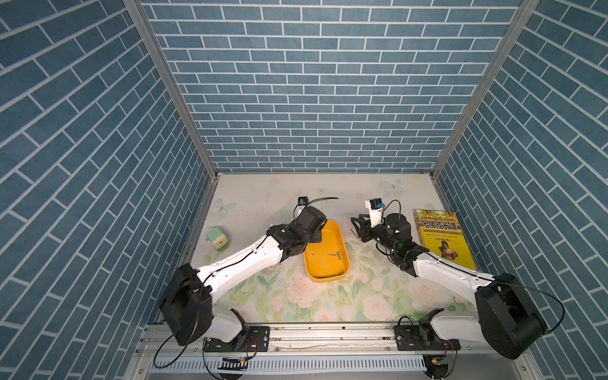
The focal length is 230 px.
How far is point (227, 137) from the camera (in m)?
1.10
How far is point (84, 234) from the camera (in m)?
0.57
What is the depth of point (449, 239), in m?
0.96
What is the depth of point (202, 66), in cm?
86.0
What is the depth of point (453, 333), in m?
0.58
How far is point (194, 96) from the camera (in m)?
0.94
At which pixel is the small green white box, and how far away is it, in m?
(215, 235), 0.919 m
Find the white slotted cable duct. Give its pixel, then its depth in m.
(289, 364), 0.715 m
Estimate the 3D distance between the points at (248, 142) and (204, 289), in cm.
82.9
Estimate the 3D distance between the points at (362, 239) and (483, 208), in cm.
54.2
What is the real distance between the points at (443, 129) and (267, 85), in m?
0.80
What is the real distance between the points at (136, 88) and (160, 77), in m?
0.15
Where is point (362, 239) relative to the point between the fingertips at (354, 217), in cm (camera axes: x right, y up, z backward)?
1.2, -6.7, 8.6
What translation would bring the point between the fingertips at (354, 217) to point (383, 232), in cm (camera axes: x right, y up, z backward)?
7.1, -3.7, 12.4
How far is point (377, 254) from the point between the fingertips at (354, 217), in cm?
21.4
